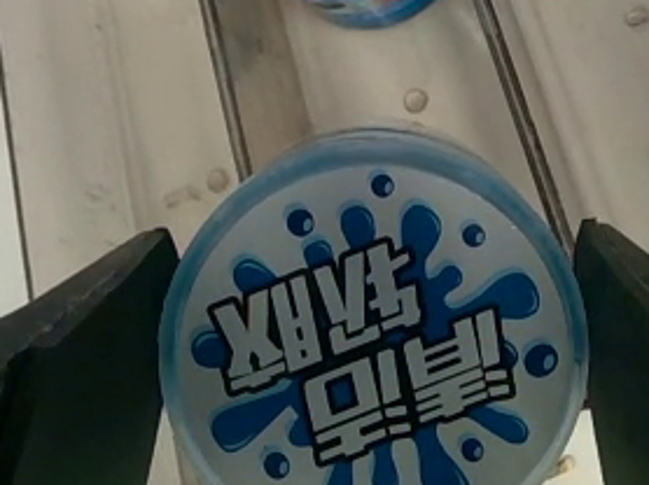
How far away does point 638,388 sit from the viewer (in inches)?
4.10

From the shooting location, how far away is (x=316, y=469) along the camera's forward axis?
139 mm

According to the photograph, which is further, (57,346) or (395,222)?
(395,222)

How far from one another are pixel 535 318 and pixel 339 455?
0.113 feet

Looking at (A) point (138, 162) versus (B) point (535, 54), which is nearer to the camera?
(B) point (535, 54)

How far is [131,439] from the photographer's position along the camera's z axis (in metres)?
0.124

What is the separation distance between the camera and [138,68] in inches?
14.15

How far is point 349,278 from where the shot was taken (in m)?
0.135

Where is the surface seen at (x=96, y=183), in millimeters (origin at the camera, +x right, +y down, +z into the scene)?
(-80, -22, 336)

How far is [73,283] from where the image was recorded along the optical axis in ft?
0.394

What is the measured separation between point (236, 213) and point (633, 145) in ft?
0.589

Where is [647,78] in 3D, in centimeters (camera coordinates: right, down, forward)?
(10.1, -5.1, 27.8)

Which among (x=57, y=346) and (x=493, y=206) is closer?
(x=57, y=346)

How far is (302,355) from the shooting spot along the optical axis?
137 millimetres

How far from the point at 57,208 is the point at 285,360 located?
0.195 metres

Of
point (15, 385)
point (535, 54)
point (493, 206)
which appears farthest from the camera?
point (535, 54)

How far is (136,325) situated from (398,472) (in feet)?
0.142

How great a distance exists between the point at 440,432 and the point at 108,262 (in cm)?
5.3

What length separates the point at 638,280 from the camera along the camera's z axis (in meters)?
0.110

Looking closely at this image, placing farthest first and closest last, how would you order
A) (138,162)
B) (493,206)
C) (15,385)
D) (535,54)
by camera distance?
(138,162), (535,54), (493,206), (15,385)

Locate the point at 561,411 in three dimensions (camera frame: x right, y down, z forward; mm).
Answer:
(34, 24, 134)

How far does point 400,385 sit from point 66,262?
19.5 centimetres

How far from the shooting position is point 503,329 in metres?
0.133
